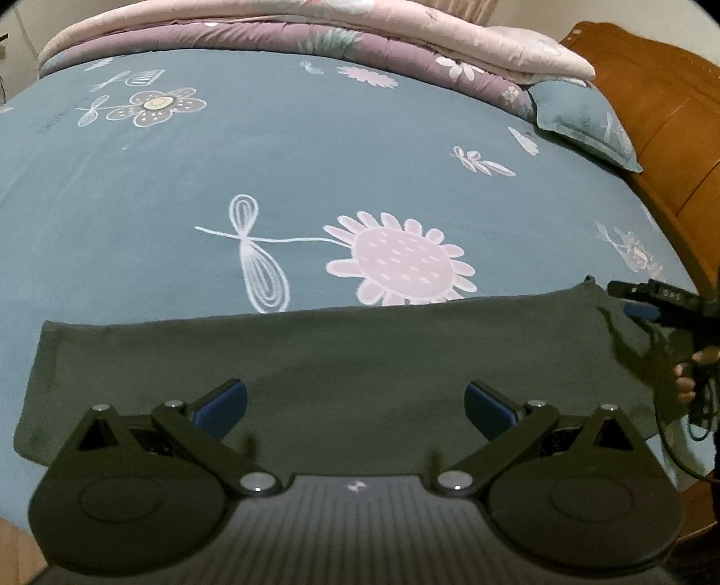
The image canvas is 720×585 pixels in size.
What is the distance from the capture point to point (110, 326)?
0.19 m

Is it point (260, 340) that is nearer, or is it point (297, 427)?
point (297, 427)

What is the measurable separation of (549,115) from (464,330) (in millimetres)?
831

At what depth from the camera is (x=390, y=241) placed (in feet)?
1.02

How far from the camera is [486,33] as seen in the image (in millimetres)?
657

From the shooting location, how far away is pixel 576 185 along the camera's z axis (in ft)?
1.89

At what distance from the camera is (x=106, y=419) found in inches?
2.76

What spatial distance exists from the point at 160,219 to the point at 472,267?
30.1cm

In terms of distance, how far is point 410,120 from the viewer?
1.707 ft

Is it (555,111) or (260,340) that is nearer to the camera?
(260,340)

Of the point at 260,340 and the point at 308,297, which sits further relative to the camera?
the point at 308,297

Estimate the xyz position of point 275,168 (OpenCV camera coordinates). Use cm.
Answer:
(-8.9, -15.1, 34.1)

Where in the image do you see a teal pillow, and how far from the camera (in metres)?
(585, 121), 0.679 metres

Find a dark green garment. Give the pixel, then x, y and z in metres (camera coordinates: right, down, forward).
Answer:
[341, 360], at (-0.010, 0.036, 0.220)

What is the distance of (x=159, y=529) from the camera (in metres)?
0.04

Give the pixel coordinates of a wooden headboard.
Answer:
[665, 112]

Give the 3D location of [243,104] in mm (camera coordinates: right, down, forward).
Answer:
(-174, -311, 433)

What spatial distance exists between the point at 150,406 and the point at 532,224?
470 mm

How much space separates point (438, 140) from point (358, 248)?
0.33 metres

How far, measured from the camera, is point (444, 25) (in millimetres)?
638
